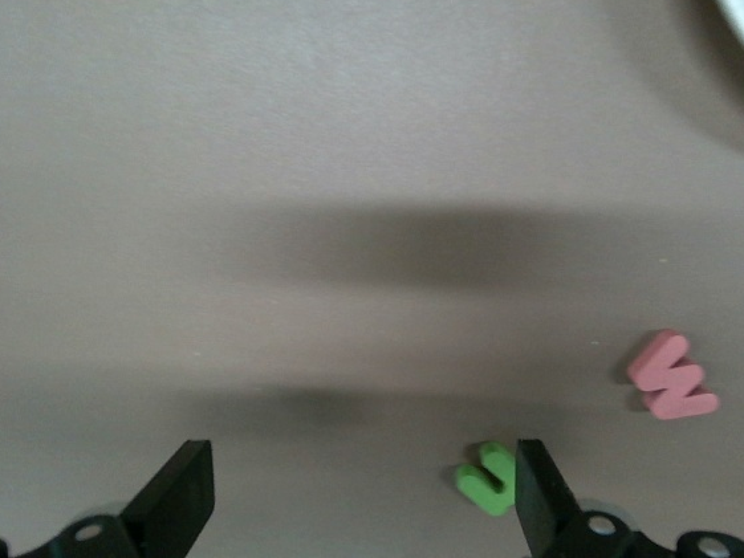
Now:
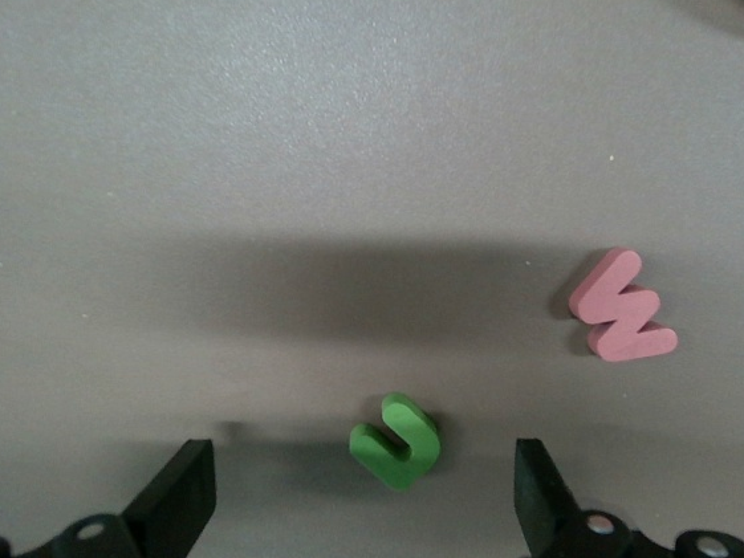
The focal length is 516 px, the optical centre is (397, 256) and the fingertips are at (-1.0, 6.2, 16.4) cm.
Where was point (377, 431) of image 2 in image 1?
[477, 471]
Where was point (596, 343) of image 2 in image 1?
[650, 405]
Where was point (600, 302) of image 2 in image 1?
[654, 375]
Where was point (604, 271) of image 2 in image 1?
[657, 349]
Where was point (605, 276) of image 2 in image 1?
[658, 354]
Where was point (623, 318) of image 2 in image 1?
[673, 387]
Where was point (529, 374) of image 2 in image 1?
[595, 426]
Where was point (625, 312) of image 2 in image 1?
[674, 382]
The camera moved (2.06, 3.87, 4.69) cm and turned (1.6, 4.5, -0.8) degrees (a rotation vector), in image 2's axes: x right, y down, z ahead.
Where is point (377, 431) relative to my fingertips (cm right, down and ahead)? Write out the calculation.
In image 1: (477, 471)
Lens distortion: small
Without the rotation = (477, 471) rotated by (-1.6, -4.5, 0.8) degrees = (434, 487)
Disparity in x = 434 - 377 = 57 px
Pixels from centre = 434 - 397 = 37 px
Depth = (focal length · move right - pixels from centre · move ahead) / disparity = (516 · 2.06 - 37 · 4.69) / 57 = (1062.96 - 173.53) / 57 = 889.43 / 57 = 15.6 cm
Right of the camera = (x - centre x) · depth / focal length = (377 - 397) · 15.6 / 516 = -0.6 cm
Down from the camera = (y - centre y) · depth / focal length = (431 - 256) · 15.6 / 516 = 5.3 cm
From the fingertips = (right, down, depth) - fingertips = (-0.6, 5.3, 15.6) - (-1.0, 6.2, 16.4) = (0.4, -0.9, -0.8) cm
If I closed now, would that point be between the fingertips? maybe
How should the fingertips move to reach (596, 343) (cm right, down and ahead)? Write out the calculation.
In image 1: (650, 405)
Lens distortion: small
Without the rotation = (650, 405) rotated by (-1.6, -4.5, 0.8) degrees = (601, 419)
Disparity in y = 419 - 343 = 76 px
Pixels from centre = 419 - 256 = 163 px
Depth = (focal length · move down - pixels from centre · move ahead) / disparity = (516 · 3.87 - 163 · 4.69) / 76 = (1996.92 - 764.47) / 76 = 1232.45 / 76 = 16.2 cm
Right of the camera = (x - centre x) · depth / focal length = (596 - 397) · 16.2 / 516 = 6.2 cm
Down from the camera = (y - centre y) · depth / focal length = (343 - 256) · 16.2 / 516 = 2.7 cm
From the fingertips = (right, down, depth) - fingertips = (6.2, 2.7, 16.2) - (-1.0, 6.2, 16.4) = (7.2, -3.5, -0.2) cm
If I closed now, would that point be between the fingertips? no
